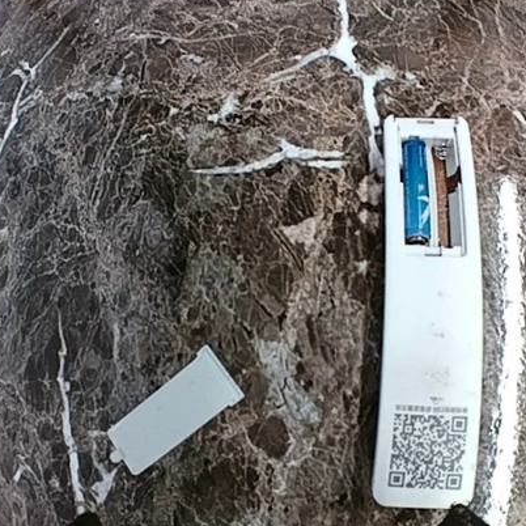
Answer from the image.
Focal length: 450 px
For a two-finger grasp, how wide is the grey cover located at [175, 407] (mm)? 23
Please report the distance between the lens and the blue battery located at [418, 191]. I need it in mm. 159
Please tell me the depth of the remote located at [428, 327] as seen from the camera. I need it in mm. 145
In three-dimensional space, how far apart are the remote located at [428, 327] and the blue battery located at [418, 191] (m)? 0.052
